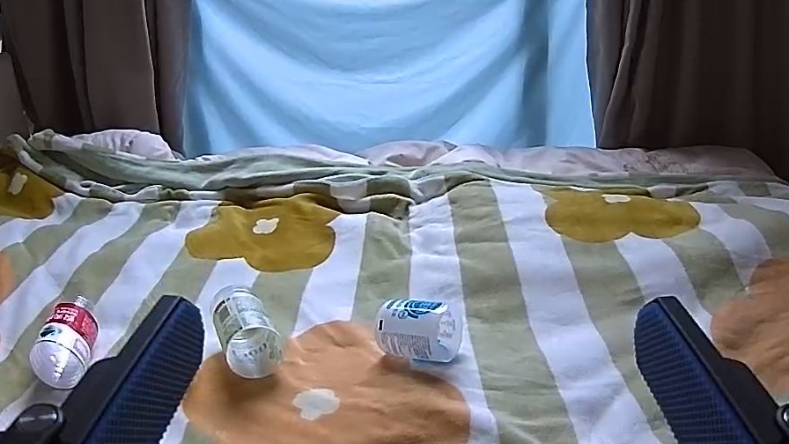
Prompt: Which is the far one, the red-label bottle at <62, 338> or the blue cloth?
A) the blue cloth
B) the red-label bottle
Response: A

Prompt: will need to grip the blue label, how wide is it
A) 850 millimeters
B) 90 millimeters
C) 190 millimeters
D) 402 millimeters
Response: B

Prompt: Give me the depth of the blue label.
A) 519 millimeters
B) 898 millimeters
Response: A

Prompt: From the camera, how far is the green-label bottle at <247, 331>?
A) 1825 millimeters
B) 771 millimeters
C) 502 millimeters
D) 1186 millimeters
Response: C

